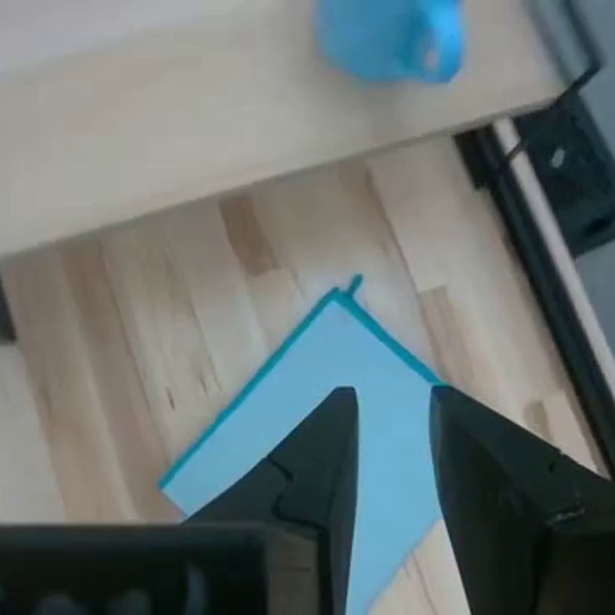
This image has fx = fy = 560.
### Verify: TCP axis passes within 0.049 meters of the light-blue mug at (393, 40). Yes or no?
no

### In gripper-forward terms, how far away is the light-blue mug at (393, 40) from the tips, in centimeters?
About 21.3 centimeters, forward only.

